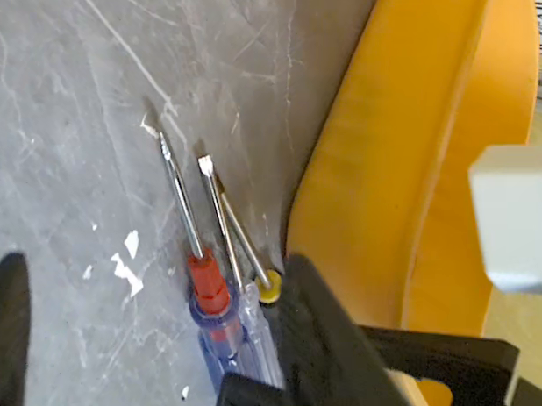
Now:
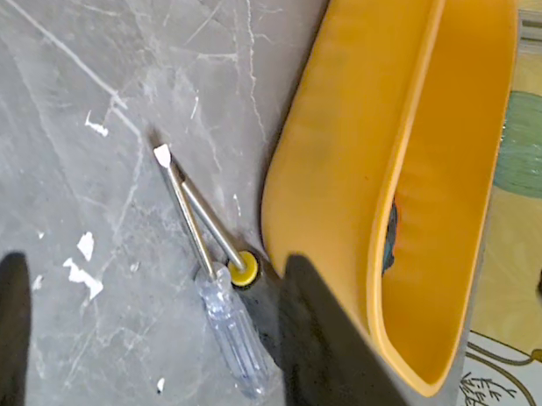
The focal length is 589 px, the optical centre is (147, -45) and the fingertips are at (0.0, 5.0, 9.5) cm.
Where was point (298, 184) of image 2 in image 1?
[325, 208]
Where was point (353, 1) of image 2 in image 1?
[385, 37]
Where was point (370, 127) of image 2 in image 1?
[402, 159]
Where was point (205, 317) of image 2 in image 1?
[231, 330]
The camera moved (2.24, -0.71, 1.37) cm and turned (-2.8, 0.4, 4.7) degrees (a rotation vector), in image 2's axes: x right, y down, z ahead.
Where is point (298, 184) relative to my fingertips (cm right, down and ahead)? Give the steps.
Same point in image 1: (325, 208)
Lens distortion: small
Corrected for the turn = (325, 208) rotated by (2.8, -0.4, -4.7) degrees = (336, 159)
Disparity in x = 336 - 298 = 38 px
Pixels from centre = 336 - 147 = 189 px
Depth = (focal length * move right - pixels from centre * move ahead) / disparity = (589 * 2.24 - 189 * 1.37) / 38 = (1319.36 - 258.93) / 38 = 1060.43 / 38 = 27.9 cm
Right of the camera: about 7.2 cm
Down from the camera: about 10.2 cm
Offset = (right, down, depth) - fingertips = (7.2, 10.2, 27.9) - (0.0, 5.0, 9.5) = (7.2, 5.2, 18.4) cm
Between the fingers? no
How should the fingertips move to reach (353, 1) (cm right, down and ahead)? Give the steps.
Same point in image 1: (385, 37)
Lens distortion: small
Corrected for the turn = (385, 37) rotated by (2.8, -0.4, -4.7) degrees = (384, -12)
Disparity in x = 384 - 353 = 31 px
Pixels from centre = 384 - 147 = 237 px
Depth = (focal length * move right - pixels from centre * move ahead) / disparity = (589 * 2.24 - 237 * 1.37) / 31 = (1319.36 - 324.69) / 31 = 994.67 / 31 = 32.1 cm
Right of the camera = (x - centre x) * depth / focal length = (353 - 147) * 32.1 / 589 = 11.2 cm
Down from the camera = (y - centre y) * depth / focal length = (1 - (-45)) * 32.1 / 589 = 2.5 cm
Offset = (right, down, depth) - fingertips = (11.2, 2.5, 32.1) - (0.0, 5.0, 9.5) = (11.2, -2.5, 22.6) cm
Between the fingers? no
